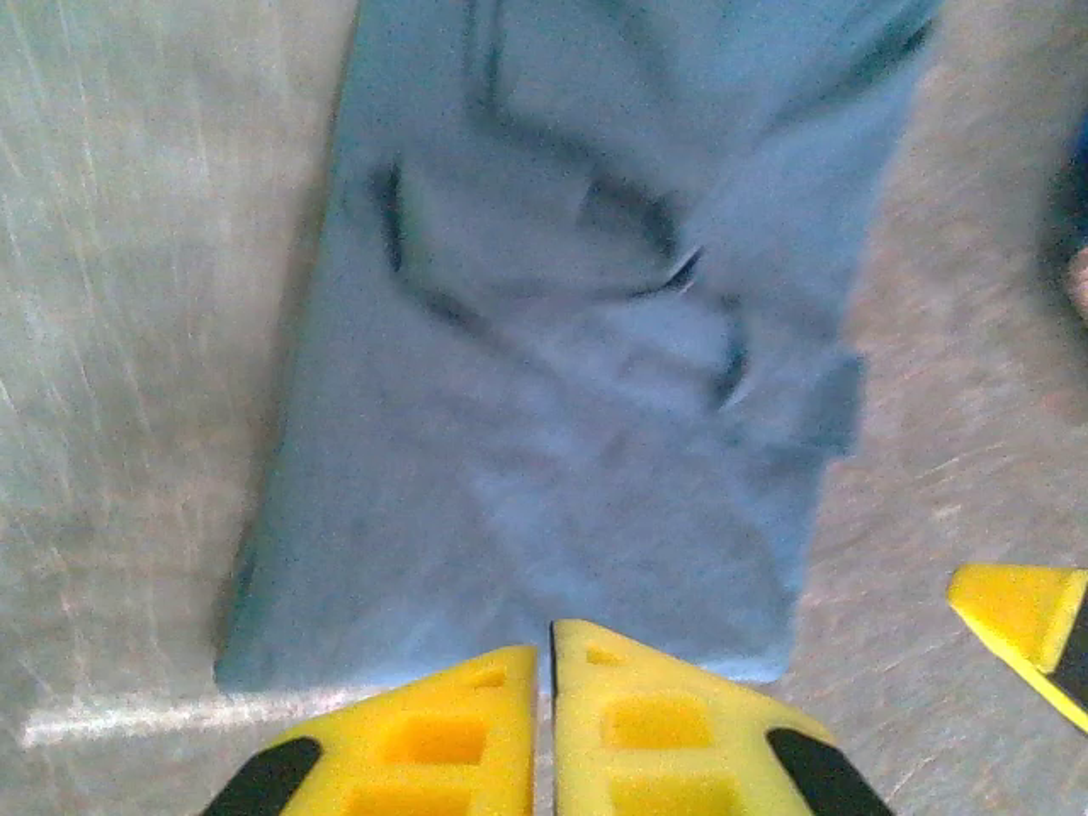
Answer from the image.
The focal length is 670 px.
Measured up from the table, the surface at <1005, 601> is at 11.3 cm.
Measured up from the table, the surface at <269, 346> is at 0.0 cm.
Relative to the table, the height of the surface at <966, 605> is 10.2 cm.
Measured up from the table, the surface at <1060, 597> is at 12.7 cm.
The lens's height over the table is 21.4 cm.
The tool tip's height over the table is 14.0 cm.
